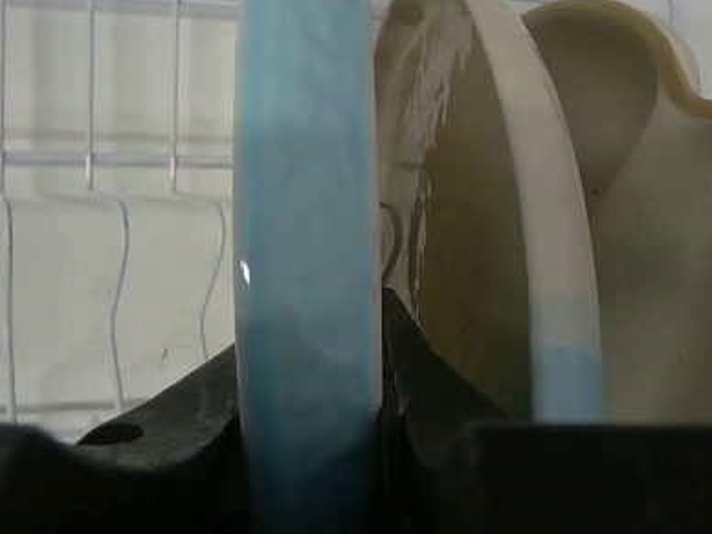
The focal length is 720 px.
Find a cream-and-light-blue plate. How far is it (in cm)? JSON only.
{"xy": [307, 199], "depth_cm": 8.0}
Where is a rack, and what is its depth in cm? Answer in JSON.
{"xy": [6, 144], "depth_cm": 27.9}
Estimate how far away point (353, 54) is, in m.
0.085
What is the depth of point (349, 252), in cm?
8.1
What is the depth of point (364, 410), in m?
0.081
